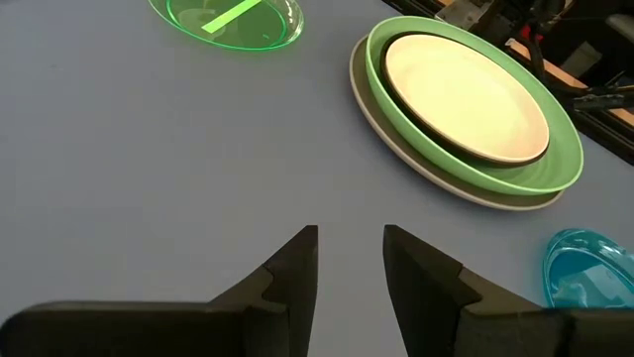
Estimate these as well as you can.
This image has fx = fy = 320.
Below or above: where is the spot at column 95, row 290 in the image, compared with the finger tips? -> In the image, the spot at column 95, row 290 is below the finger tips.
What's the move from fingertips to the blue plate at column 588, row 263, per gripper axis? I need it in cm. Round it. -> Shift 24 cm to the right, 11 cm down and 15 cm forward.
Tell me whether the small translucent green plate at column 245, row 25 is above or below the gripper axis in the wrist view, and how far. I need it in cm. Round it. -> Moving 10 cm up aligns it.
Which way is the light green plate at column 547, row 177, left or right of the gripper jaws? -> Right, as far as I can tell.
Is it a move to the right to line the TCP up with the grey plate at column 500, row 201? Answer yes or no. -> Yes
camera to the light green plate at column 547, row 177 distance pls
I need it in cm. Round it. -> The camera is 31 cm from the light green plate at column 547, row 177.
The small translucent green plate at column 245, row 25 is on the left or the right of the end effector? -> Easy: left.
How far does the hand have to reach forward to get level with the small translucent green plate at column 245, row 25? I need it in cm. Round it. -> About 28 cm.
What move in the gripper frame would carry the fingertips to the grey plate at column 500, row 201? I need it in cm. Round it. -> The TCP reaches the grey plate at column 500, row 201 after a tool-frame translation of 15 cm to the right, 6 cm down and 16 cm forward.
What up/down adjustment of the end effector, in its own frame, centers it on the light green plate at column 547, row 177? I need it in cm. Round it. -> In the gripper's frame, the vertical correction needed to align with the light green plate at column 547, row 177 is 4 cm down.
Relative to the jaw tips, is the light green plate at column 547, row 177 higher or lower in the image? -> The light green plate at column 547, row 177 is higher in the image.
